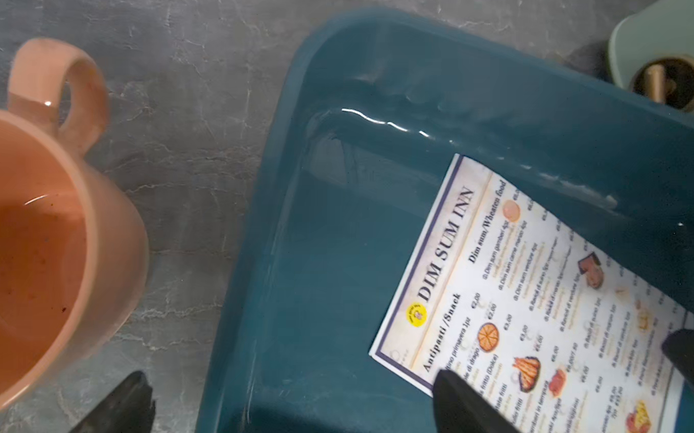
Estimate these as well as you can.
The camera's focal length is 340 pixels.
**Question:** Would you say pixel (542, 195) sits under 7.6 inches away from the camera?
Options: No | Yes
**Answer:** No

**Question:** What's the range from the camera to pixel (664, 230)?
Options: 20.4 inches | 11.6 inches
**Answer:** 11.6 inches

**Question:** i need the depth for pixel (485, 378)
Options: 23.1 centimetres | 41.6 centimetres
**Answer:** 23.1 centimetres

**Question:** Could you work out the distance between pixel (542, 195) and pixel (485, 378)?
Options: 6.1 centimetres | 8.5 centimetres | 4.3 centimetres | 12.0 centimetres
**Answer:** 12.0 centimetres

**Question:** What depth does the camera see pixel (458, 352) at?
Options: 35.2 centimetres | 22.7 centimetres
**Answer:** 22.7 centimetres

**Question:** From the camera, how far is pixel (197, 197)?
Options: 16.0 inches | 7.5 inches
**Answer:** 7.5 inches

